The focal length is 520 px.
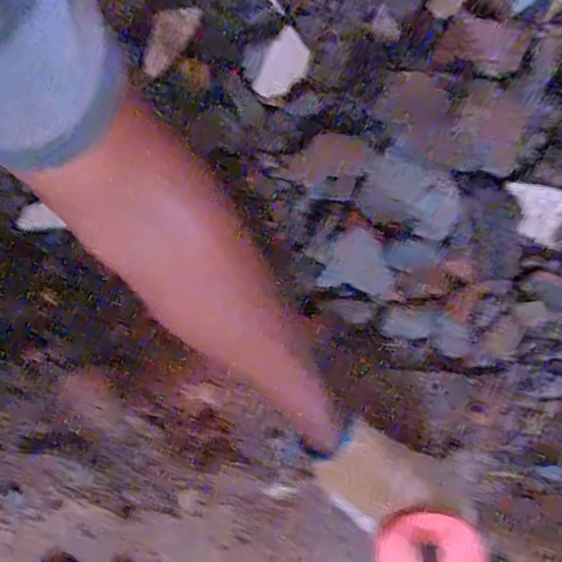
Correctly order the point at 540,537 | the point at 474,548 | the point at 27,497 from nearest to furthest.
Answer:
the point at 474,548 → the point at 27,497 → the point at 540,537

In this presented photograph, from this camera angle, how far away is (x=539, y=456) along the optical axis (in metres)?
0.561

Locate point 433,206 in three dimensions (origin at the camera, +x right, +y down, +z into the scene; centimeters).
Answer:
(15.1, -7.4, 56.9)

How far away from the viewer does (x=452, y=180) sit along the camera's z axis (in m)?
0.564

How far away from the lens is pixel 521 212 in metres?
0.560

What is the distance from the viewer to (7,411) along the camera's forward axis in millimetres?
486

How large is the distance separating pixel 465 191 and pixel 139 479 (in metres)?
0.438

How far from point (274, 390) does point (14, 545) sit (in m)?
0.302

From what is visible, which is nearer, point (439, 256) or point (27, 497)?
point (27, 497)

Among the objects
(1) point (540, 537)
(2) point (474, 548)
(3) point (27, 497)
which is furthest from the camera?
(1) point (540, 537)

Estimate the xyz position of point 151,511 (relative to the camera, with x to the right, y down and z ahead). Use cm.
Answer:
(-13.0, 23.2, 49.9)

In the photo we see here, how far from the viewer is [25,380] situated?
500 mm

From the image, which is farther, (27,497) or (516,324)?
(516,324)

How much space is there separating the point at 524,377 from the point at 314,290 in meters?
0.231

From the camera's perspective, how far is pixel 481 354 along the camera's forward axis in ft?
1.890

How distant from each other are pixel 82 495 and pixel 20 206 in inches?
11.71

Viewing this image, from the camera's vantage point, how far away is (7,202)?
49.1 centimetres

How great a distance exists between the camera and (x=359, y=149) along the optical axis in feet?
1.916

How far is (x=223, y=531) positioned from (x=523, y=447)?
0.314 metres

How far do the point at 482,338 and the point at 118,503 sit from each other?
0.411m

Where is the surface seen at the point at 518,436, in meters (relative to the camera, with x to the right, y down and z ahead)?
(0.238, 0.161, 0.563)

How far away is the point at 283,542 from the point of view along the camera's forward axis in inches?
19.74
